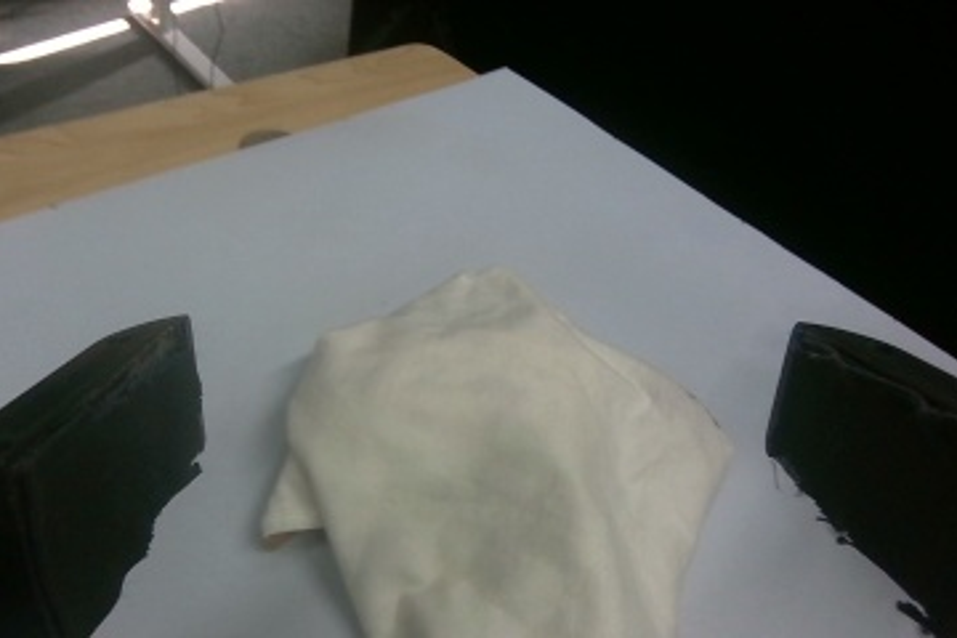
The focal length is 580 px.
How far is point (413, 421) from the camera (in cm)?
22.1
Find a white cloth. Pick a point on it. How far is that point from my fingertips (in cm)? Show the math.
Where the fingertips would meet: pixel (480, 358), depth ~ 11.4 cm
White cloth: pixel (503, 471), depth ~ 21.4 cm
Ahead = object depth - fingertip depth = 21.4 - 11.4 = 10.0 cm
Right of the fingertips ~ 1.7 cm
Down from the fingertips ~ 4.9 cm
Total distance = sqrt(ahead**2 + right**2 + down**2) = sqrt(10.0**2 + 1.7**2 + 4.9**2) = 11.3 cm
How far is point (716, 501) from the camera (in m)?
0.28
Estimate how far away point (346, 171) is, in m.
0.38
